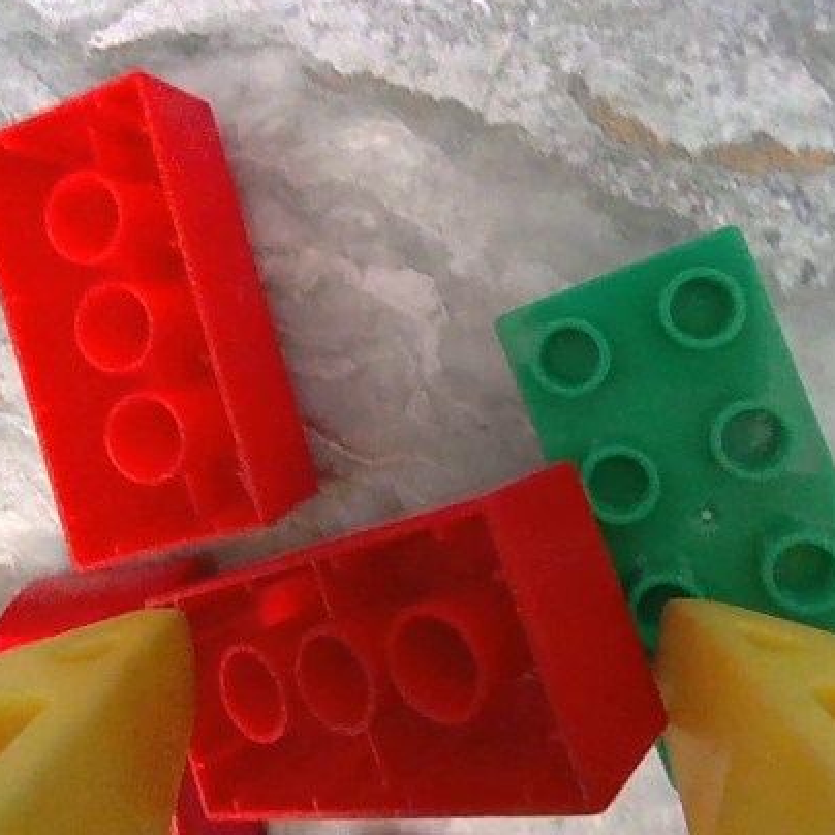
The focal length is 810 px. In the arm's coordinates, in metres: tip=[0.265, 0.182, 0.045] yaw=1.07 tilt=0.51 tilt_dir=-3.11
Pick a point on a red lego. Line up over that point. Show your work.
Red lego: at (108, 203)
Spot straight below the gripper: (429, 645)
Error right in the image ≈ -0.048 m
Error up in the image ≈ 0.056 m
Image right, in the arm's axes = (cos(yaw), sin(yaw)) = (cos(1.07), sin(1.07)) = (0.480, 0.877)
Image up, in the arm's axes = (-sin(yaw), cos(yaw)) = (-0.877, 0.480)
Move = error right × image right + error up × image up = -0.048 × (0.480, 0.877) + 0.056 × (-0.877, 0.480) = (-0.072, -0.015) m
Target = tip + move = (0.265, 0.182) + (-0.072, -0.015) = (0.193, 0.167) m
Length of the move = √((-0.072)² + (-0.015)²) = 0.074 m
Lined up to begin with (within 0.02 m)? 0.074 ≥ 0.02, so no
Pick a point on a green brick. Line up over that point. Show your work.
Green brick: at (654, 368)
Spot straight below the gripper: (429, 645)
Error right in the image ≈ 0.026 m
Error up in the image ≈ 0.031 m
Image right, in the arm's axes = (cos(yaw), sin(yaw)) = (cos(1.07), sin(1.07)) = (0.480, 0.877)
Image up, in the arm's axes = (-sin(yaw), cos(yaw)) = (-0.877, 0.480)
Move = error right × image right + error up × image up = 0.026 × (0.480, 0.877) + 0.031 × (-0.877, 0.480) = (-0.015, 0.038) m
Target = tip + move = (0.265, 0.182) + (-0.015, 0.038) = (0.250, 0.220) m
Length of the move = √((-0.015)² + 0.038²) = 0.041 m
Lined up to begin with (within 0.02 m)? 0.041 ≥ 0.02, so no
